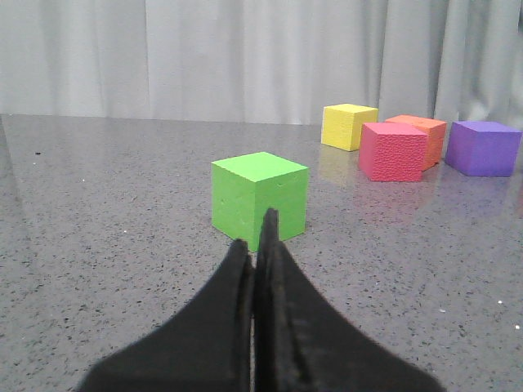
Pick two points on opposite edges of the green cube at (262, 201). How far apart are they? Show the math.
Physical size ≈ 8.1 cm
Edges: (212, 201), (306, 201)
Size in the image = 306 - 212 = 94 px
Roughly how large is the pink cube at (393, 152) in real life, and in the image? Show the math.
Physical size ≈ 7.9 cm
Edges: (360, 151), (425, 153)
Size in the image = √((425 - 360)² + (153 - 151)²) = 65 px
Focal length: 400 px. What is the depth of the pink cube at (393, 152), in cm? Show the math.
Depth = focal length × physical size / size in the image = 400 × 7.9 / 65 = 48.6 cm
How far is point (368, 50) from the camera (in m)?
0.748
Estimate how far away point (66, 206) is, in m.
0.393
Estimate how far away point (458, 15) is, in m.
0.709
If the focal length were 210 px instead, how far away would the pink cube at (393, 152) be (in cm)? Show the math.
Depth = focal length × physical size / size in the image = 210 × 7.9 / 65 = 25.5 cm
